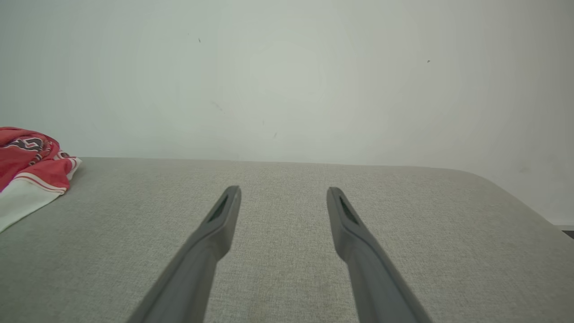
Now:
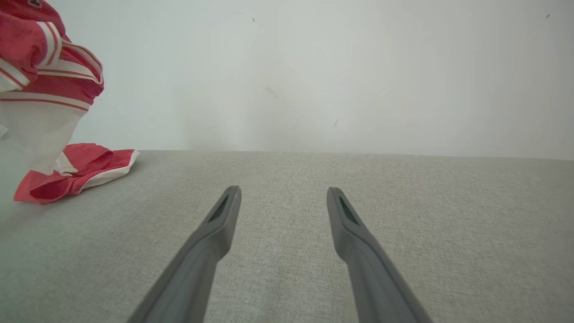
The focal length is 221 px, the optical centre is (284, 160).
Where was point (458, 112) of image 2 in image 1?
[369, 131]
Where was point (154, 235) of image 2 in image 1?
[99, 229]
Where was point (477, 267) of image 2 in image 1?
hidden
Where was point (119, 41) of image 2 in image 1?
[62, 46]
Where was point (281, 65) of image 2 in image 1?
[226, 84]
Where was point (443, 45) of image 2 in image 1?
[354, 78]
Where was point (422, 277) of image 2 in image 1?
[307, 244]
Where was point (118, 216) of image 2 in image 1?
[61, 215]
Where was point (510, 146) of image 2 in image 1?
[407, 158]
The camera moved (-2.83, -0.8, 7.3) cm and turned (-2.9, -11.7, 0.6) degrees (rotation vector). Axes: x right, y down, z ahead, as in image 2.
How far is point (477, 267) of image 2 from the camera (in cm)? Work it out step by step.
In image 1: hidden, so can't triangulate
Depth ≈ 16.0 cm
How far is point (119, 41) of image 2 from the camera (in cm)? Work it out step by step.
In image 1: (62, 46)
Lens distortion: too large to triangulate
Depth ≈ 59.9 cm
